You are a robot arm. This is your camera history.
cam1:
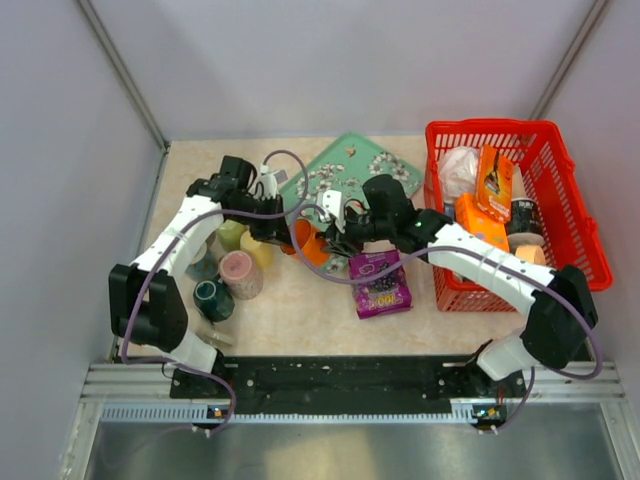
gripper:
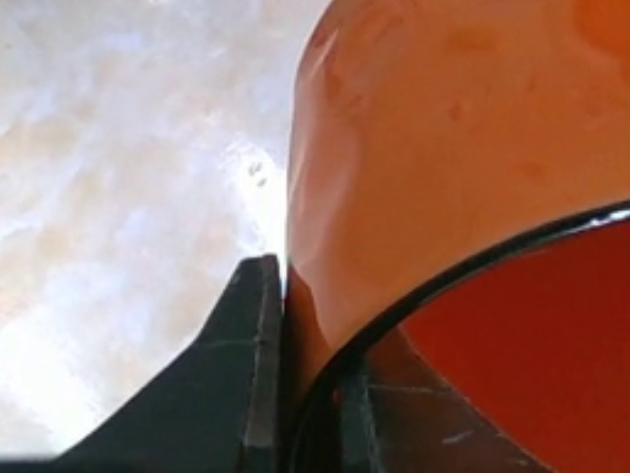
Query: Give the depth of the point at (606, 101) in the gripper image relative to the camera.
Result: 10.5 centimeters
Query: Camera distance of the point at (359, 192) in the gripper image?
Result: 11.4 centimeters
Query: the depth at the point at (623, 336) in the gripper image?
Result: 16.1 centimeters
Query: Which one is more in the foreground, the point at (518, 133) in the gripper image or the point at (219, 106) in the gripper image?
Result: The point at (518, 133) in the gripper image
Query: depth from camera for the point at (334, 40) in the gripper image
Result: 14.2 centimeters
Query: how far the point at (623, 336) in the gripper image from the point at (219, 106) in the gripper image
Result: 18.6 centimeters
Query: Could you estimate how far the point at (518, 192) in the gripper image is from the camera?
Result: 9.8 centimeters
